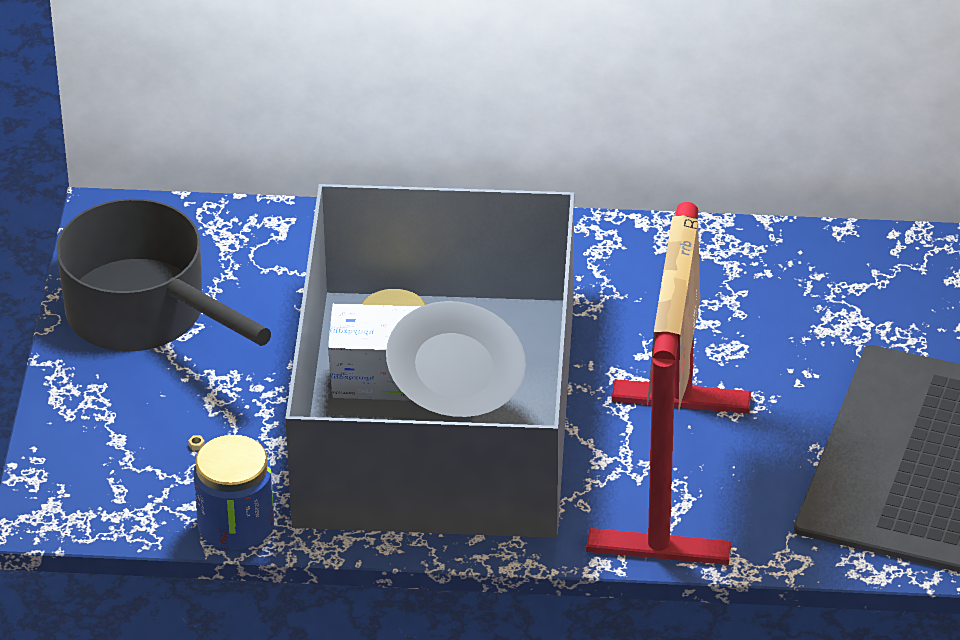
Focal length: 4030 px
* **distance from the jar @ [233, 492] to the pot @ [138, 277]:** 0.5 m
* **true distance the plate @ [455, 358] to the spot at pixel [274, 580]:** 0.3 m
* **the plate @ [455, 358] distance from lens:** 4.6 m
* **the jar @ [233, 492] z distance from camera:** 4.5 m
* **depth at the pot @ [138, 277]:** 4.9 m
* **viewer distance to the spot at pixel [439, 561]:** 4.5 m
